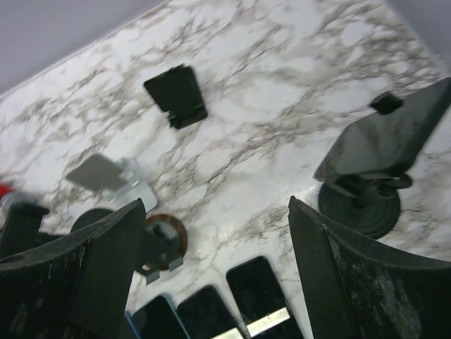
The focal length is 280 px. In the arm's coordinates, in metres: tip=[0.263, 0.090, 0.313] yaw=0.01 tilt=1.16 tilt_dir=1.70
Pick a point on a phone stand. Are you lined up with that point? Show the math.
Phone stand: pixel (362, 171)
Where the gripper would land if lowered vertically: (275, 234)
Gap right in the picture ~ 0.087 m
Gap up in the picture ~ 0.029 m
Picture right, in the arm's axes = (cos(yaw), sin(yaw)) = (cos(0.01), sin(0.01)) = (1.000, 0.010)
Picture up, in the arm's axes = (-sin(yaw), cos(yaw)) = (-0.010, 1.000)
Move = gap right * picture right + gap up * picture up = 0.087 * (1.000, 0.010) + 0.029 * (-0.010, 1.000) = (0.087, 0.030) m
Goal = tip + move = (0.263, 0.090) + (0.087, 0.030) = (0.350, 0.120) m
Length of the move = sqrt(0.087**2 + 0.030**2) = 0.092 m
Lined up (within 0.02 m)? 0.092 >= 0.02, so no
